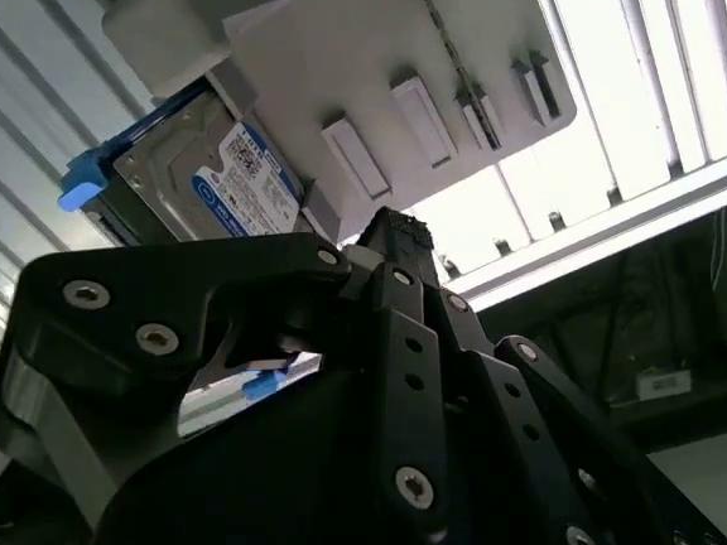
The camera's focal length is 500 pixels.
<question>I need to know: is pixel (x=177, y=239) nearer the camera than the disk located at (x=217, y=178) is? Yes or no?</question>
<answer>yes</answer>
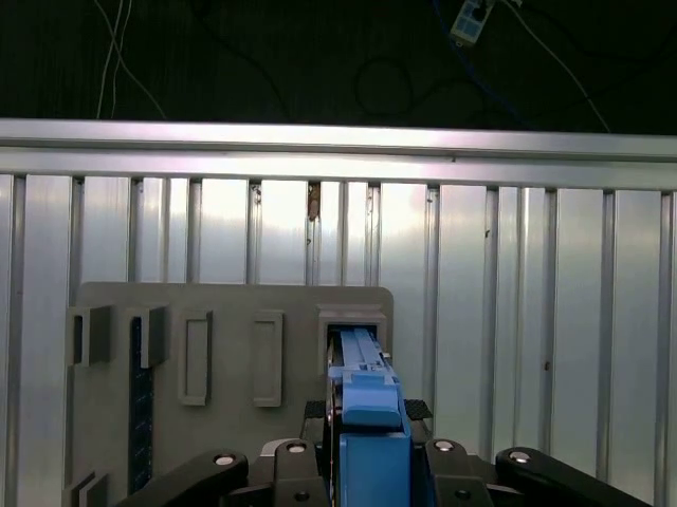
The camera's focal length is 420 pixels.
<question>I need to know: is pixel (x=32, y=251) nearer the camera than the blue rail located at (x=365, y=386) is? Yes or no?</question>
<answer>no</answer>
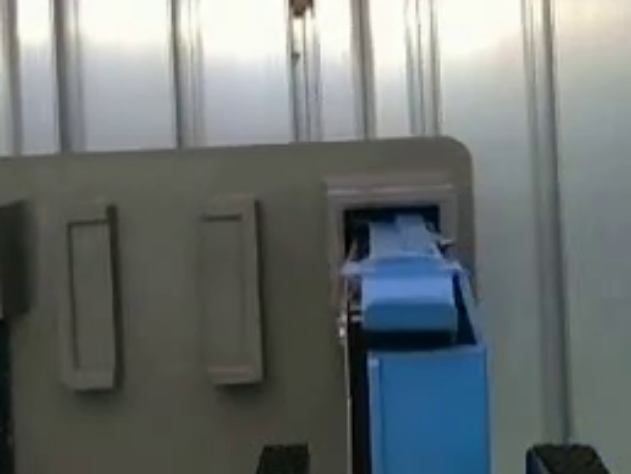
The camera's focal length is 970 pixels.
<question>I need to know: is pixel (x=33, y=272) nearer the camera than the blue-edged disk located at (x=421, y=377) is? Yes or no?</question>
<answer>no</answer>
